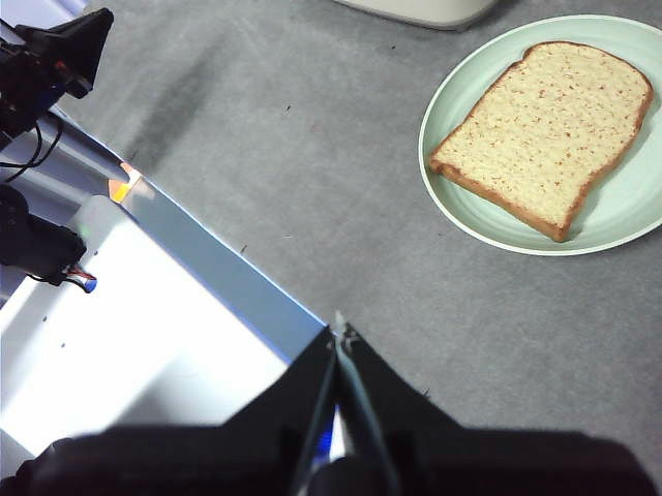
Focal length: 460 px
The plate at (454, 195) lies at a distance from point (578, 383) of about 15.8 centimetres.
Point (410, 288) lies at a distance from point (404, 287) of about 0.4 centimetres.
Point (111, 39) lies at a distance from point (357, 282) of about 53.7 centimetres.
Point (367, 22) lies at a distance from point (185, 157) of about 24.2 centimetres.
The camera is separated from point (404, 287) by 37.1 centimetres.
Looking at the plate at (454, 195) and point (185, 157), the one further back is point (185, 157).
